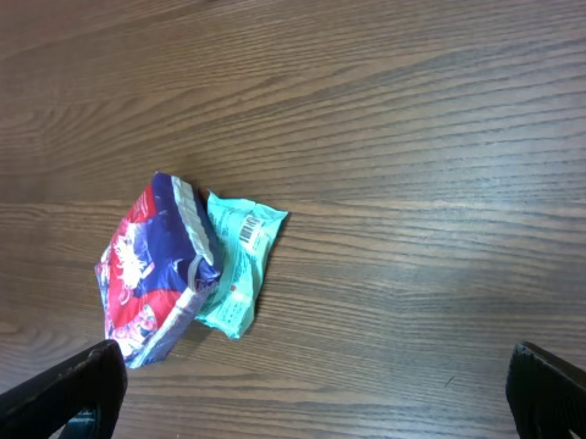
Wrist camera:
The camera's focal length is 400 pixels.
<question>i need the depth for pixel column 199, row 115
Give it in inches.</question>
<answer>I'd say 16.5 in.</answer>
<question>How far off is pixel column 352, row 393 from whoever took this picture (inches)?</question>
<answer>I'd estimate 13.2 in.</answer>
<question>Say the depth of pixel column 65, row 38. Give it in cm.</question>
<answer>Pixel column 65, row 38 sits about 51.8 cm away.</answer>
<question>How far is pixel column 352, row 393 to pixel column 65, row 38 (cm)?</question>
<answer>Somewhere around 54.4 cm.</answer>
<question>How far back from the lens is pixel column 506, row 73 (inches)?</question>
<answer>11.5 in from the camera.</answer>
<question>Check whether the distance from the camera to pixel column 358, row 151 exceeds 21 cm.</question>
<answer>yes</answer>
